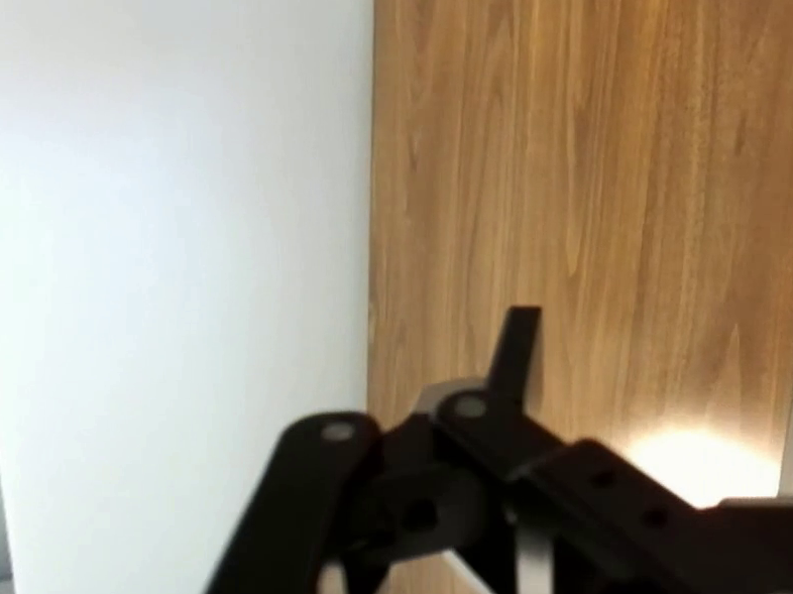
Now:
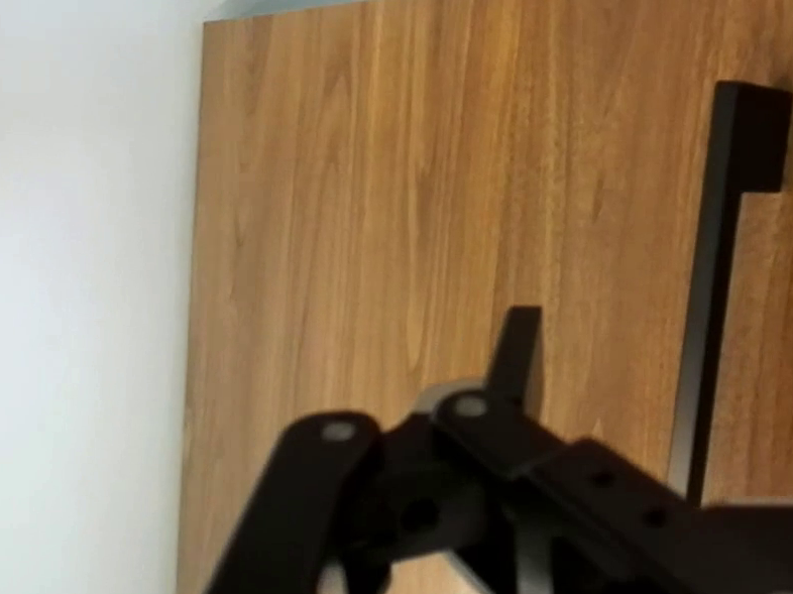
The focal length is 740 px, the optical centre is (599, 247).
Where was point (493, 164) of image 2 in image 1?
[645, 102]
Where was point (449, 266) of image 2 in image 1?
[604, 191]
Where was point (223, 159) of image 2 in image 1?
[396, 89]
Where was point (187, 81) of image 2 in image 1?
[362, 17]
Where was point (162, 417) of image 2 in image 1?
[352, 309]
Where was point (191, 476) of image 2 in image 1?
[376, 359]
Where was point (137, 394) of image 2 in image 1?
[333, 290]
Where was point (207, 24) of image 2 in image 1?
out of view
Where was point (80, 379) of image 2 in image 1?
[289, 277]
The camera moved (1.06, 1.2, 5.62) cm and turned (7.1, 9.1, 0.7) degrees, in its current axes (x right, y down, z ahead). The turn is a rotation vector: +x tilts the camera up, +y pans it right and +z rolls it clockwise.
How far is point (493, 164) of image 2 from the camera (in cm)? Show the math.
Match in image 1: (645, 102)
Lens distortion: small
With the camera's turn undone = (645, 102) rotated by (-7.1, -9.1, -0.7) degrees = (526, 196)
Parallax in x = 526 − 493 = 33 px
Pixels from centre = 526 − 599 = -73 px
Depth = (focal length × move right − pixels from centre × move ahead) / parallax = (740 × 1.06 − (-73) × 5.62) / 33 = (784.4 − (-410.26)) / 33 = 1194.66 / 33 = 36.2 cm
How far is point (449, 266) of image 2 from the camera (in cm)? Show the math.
Match in image 1: (604, 191)
Lens distortion: small
With the camera's turn undone = (604, 191) rotated by (-7.1, -9.1, -0.7) degrees = (485, 284)
Parallax in x = 485 − 449 = 36 px
Pixels from centre = 485 − 599 = -114 px
Depth = (focal length × move right − pixels from centre × move ahead) / parallax = (740 × 1.06 − (-114) × 5.62) / 36 = (784.4 − (-640.68)) / 36 = 1425.08 / 36 = 39.6 cm
